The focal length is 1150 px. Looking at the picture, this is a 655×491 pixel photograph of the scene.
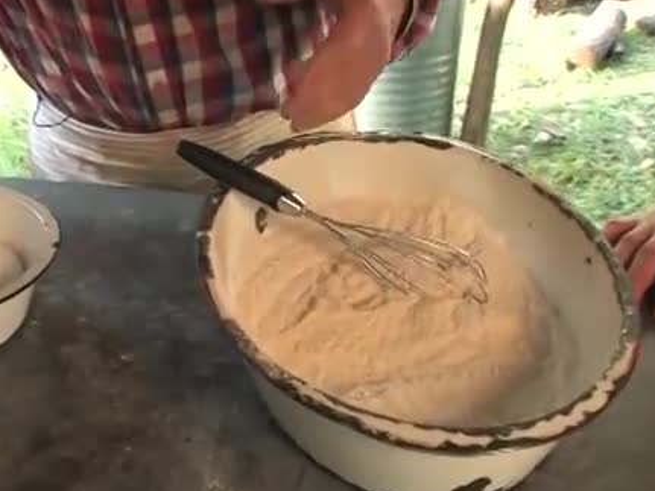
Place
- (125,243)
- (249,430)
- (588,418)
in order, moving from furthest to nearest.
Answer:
(125,243) > (249,430) > (588,418)

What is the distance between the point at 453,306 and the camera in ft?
2.33

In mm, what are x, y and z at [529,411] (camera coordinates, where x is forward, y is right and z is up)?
(653, 114, -93)

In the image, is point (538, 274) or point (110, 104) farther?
point (110, 104)

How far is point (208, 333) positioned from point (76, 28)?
0.94 feet

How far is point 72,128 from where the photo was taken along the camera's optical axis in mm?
980

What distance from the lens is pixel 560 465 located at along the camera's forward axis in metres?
0.66

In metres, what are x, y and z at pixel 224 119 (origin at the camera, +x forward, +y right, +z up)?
(0.93, -0.08, 0.10)

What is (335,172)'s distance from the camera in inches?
30.3

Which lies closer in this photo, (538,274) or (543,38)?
(538,274)

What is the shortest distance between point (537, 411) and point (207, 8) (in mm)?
405

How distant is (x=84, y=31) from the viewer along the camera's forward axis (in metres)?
0.87

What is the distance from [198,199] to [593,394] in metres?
0.39

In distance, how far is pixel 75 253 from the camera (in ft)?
2.65

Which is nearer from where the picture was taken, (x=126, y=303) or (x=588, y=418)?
(x=588, y=418)

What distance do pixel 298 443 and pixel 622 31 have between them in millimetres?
2036

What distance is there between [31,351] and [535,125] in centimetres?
170

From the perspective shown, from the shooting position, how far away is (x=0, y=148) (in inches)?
84.3

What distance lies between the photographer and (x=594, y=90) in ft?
7.82

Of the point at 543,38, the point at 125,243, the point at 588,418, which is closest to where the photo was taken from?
the point at 588,418

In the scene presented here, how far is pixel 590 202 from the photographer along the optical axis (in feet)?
6.80

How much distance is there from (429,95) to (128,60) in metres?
1.06

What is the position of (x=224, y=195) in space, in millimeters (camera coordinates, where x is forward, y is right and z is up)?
(702, -63, 31)
